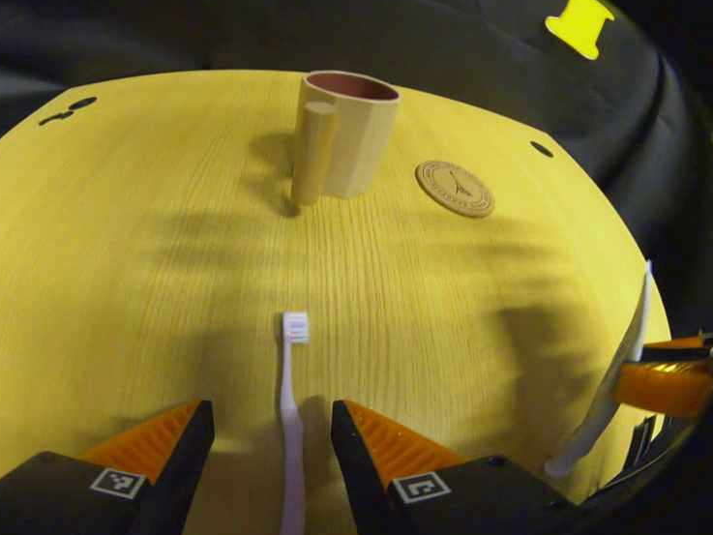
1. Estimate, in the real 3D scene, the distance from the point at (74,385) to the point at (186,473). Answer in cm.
11.3 centimetres
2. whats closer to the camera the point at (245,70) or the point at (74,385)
The point at (74,385)
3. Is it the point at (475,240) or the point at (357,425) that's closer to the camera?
The point at (357,425)
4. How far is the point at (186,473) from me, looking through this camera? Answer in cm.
7.3 centimetres
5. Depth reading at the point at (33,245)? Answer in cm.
14.7 centimetres
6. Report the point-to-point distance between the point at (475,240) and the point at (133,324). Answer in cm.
28.0 centimetres
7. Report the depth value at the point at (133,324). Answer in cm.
14.8 centimetres
